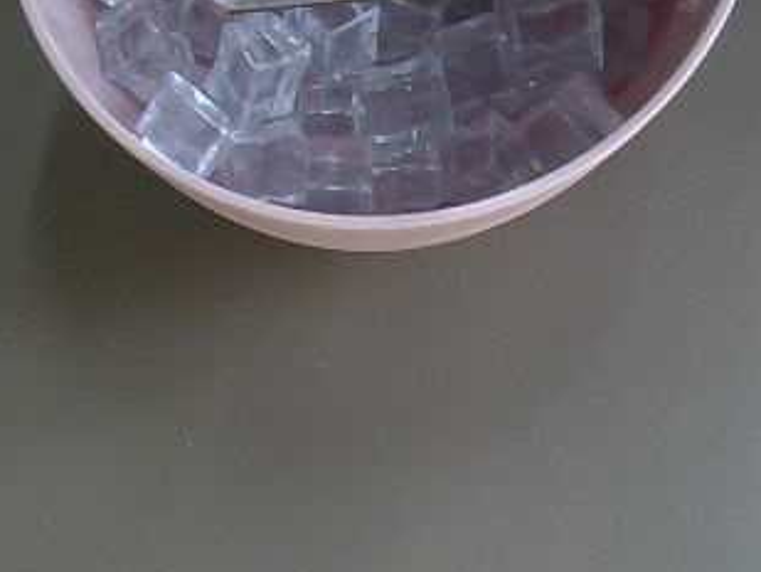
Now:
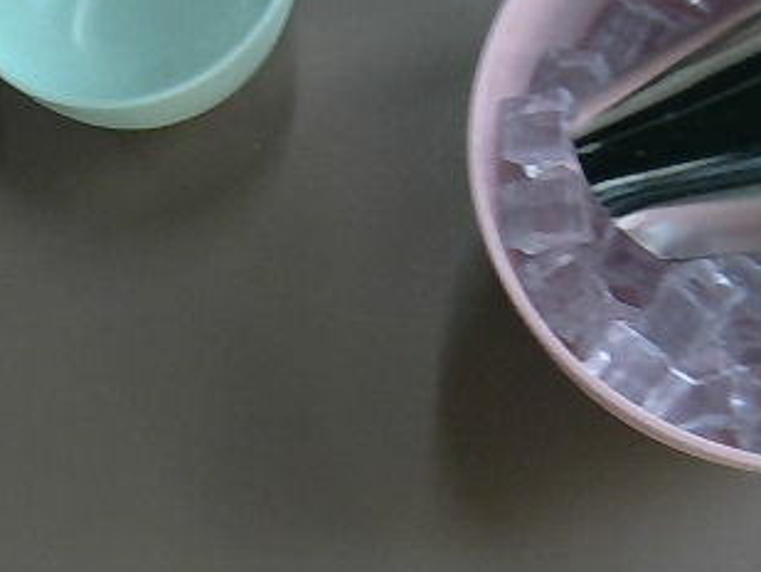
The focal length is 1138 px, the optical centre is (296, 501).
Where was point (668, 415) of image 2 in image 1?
[224, 178]
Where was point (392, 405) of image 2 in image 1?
out of view
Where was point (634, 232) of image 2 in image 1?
out of view
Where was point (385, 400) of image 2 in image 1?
out of view
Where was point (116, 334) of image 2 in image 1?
out of view
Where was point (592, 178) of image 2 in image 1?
out of view
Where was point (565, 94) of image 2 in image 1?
out of view
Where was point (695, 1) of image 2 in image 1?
out of view
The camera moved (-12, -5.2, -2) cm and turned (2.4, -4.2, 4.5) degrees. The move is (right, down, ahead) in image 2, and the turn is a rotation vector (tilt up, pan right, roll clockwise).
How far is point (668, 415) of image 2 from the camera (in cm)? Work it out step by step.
Match in image 1: (224, 178)
Lens distortion: small
With the camera's turn undone = (224, 178) rotated by (-2.4, 4.2, -4.5) degrees = (285, 233)
Shift in x = 285 - 668 = -383 px
Pixels from centre = 285 - 296 = -11 px
Depth = (focal length * move right - pixels from centre * move ahead) / shift = (1138 * (-12) - (-11) * (-2)) / (-383) = (-13656 - 22) / (-383) = -13678 / (-383) = 35.7 cm
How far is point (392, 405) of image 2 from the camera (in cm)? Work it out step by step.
Match in image 1: out of view, so can't triangulate
Depth by eye ~ 42.9 cm
